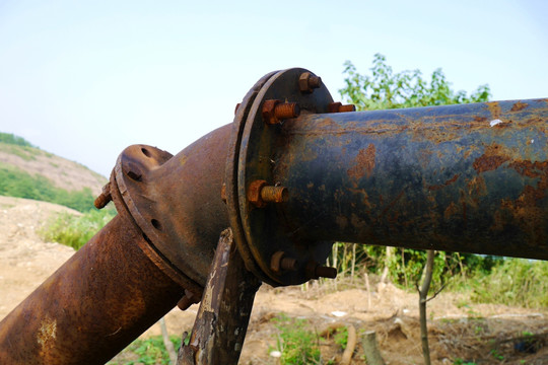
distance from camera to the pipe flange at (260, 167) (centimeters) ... 114.2
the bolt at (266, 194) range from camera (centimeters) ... 110.8
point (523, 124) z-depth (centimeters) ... 100.3
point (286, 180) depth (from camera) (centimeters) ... 116.0
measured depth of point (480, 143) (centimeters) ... 101.8
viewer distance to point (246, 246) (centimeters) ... 114.2
